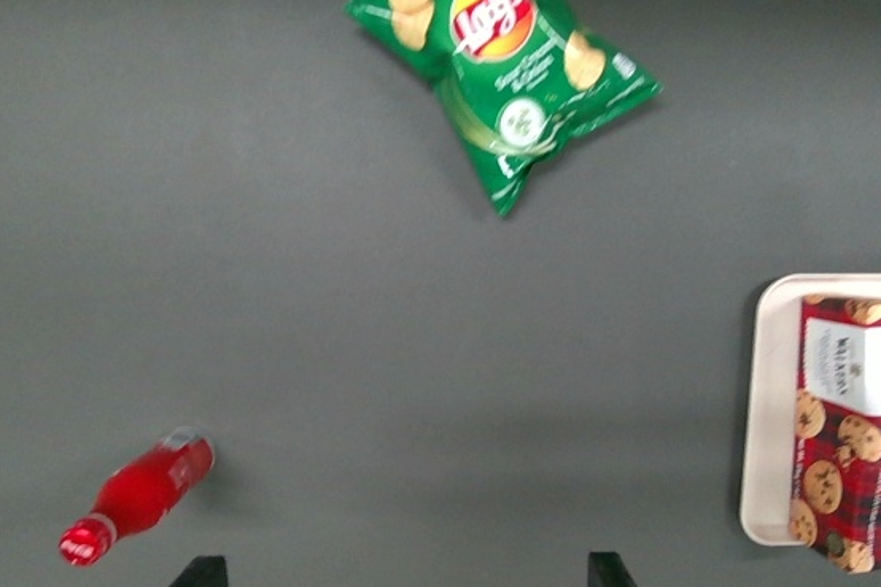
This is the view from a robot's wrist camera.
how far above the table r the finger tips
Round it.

around 41 centimeters

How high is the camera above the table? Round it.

around 56 centimeters

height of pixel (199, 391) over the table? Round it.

around 0 centimeters

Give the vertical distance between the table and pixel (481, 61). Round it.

around 7 centimeters

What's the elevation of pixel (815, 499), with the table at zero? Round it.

around 4 centimeters

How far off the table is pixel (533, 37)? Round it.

around 7 centimeters

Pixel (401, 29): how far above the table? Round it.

around 6 centimeters

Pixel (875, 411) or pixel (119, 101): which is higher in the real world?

pixel (875, 411)

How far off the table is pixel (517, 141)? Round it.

around 5 centimeters

